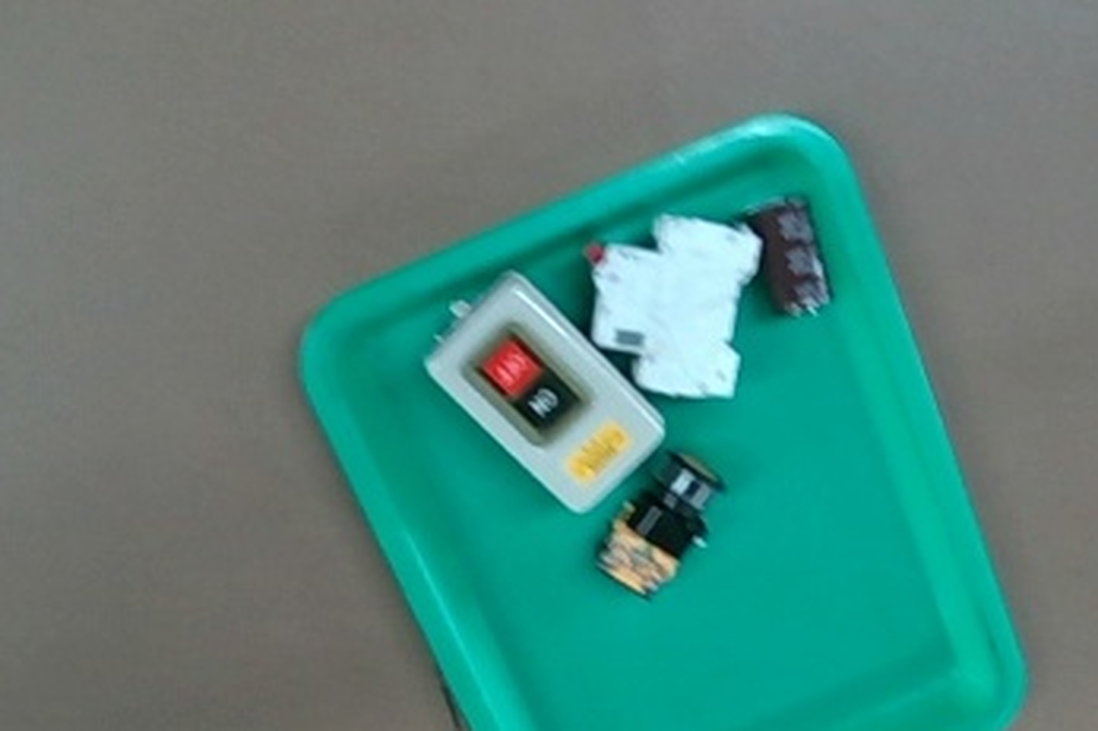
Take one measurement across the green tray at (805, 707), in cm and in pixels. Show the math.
True size ~ 26.3 cm
Edges: (419, 622), (934, 402)
Size in pixels = sqrt((934 - 419)**2 + (622 - 402)**2) = 560 px
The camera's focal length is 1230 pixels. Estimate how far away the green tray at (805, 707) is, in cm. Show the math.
Depth = focal length * true size / size in pixels = 1230 * 26.3 / 560 = 57.8 cm
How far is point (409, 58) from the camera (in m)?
0.541
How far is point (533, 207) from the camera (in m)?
0.561
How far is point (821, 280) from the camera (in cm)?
55.8
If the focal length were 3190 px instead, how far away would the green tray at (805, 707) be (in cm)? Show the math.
Depth = focal length * true size / size in pixels = 3190 * 26.3 / 560 = 149.8 cm
